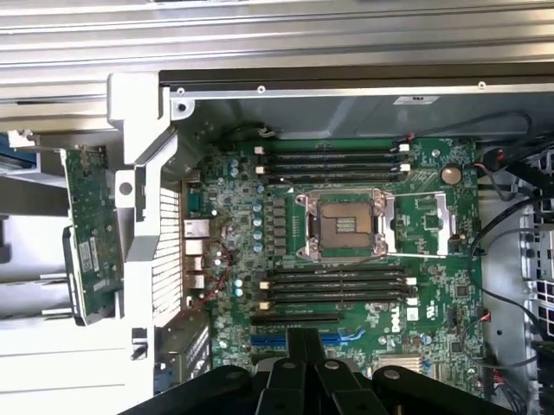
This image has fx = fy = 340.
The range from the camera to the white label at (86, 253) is 302 mm.
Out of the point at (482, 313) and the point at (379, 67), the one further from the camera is the point at (482, 313).
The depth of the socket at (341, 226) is 357 mm.
